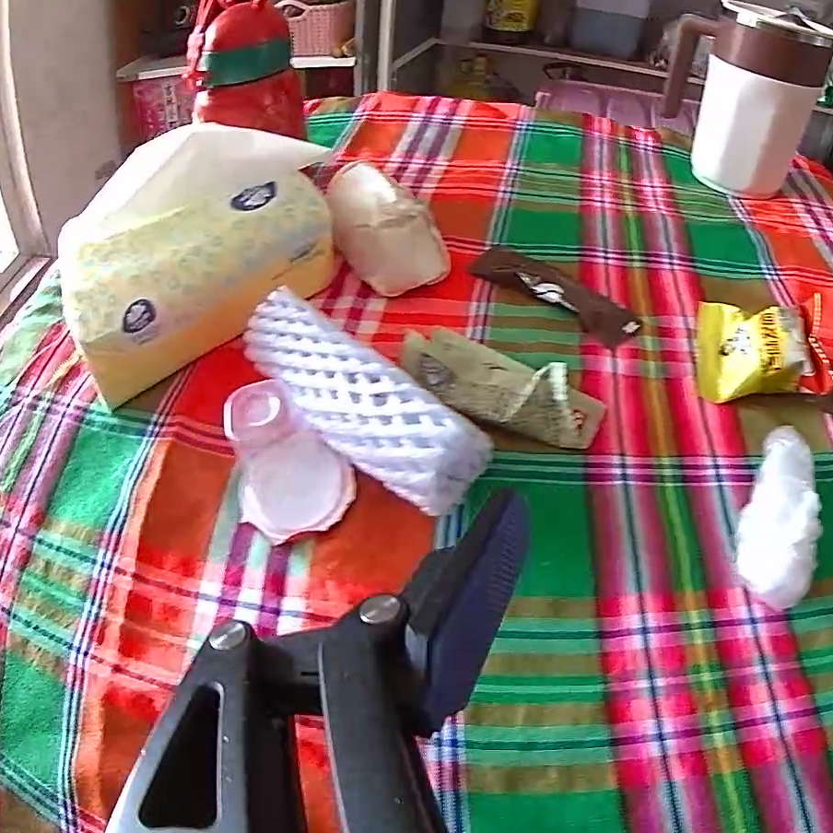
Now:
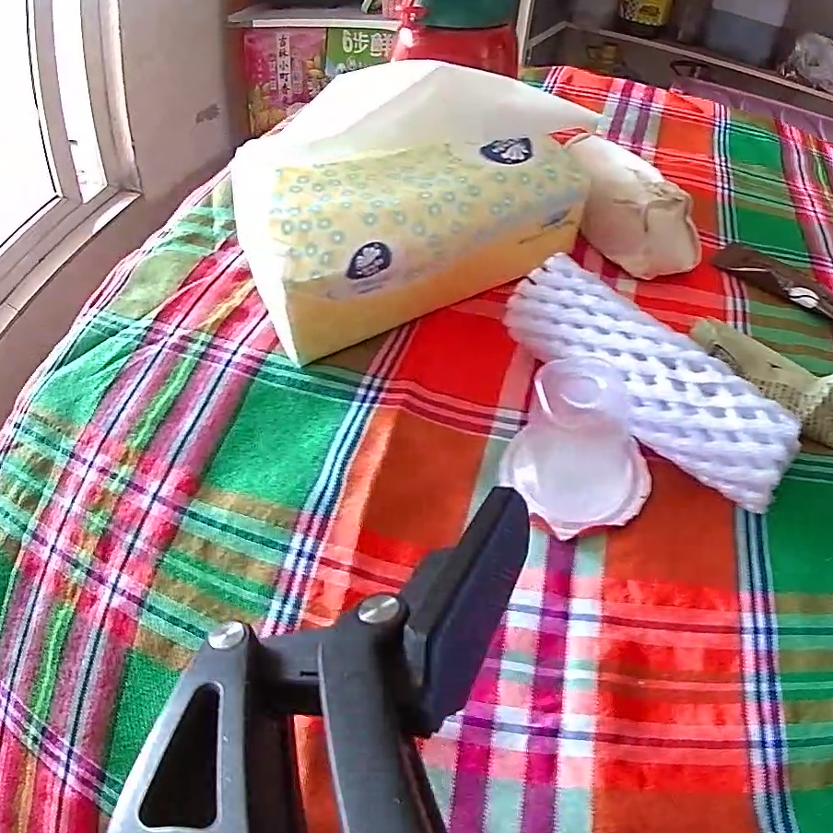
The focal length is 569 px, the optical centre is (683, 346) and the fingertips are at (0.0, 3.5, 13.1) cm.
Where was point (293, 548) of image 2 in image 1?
[98, 561]
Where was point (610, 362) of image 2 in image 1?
[307, 381]
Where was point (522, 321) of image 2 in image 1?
[254, 352]
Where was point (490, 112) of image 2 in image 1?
[239, 165]
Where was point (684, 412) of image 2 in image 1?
[359, 422]
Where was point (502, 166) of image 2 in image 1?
[245, 213]
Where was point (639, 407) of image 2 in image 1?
[327, 421]
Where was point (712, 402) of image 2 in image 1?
[382, 410]
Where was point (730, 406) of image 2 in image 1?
[397, 413]
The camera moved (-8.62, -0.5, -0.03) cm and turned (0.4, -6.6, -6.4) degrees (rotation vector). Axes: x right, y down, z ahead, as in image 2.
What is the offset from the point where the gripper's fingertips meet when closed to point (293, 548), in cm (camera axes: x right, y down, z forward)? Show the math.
Match in image 1: (98, 561)
Lens distortion: too large to triangulate
Depth: about 12.7 cm
Right of the camera: about -11.2 cm
Down from the camera: about 5.8 cm
From the fingertips = (right, down, depth) - fingertips = (-11.2, 5.8, 12.7) - (0.0, 3.5, 13.1) = (-11.2, 2.3, -0.4) cm
Between the fingers? no
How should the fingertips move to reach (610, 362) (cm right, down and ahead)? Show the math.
Match in image 1: (307, 381)
Lens distortion: too large to triangulate
Depth: about 17.5 cm
Right of the camera = (x - centre x) * depth / focal length = (610 - 683) * 17.5 / 569 = -2.2 cm
Down from the camera = (y - centre y) * depth / focal length = (362 - 346) * 17.5 / 569 = 0.5 cm
From the fingertips = (right, down, depth) - fingertips = (-2.2, 0.5, 17.5) - (0.0, 3.5, 13.1) = (-2.2, -3.0, 4.4) cm
Between the fingers? no
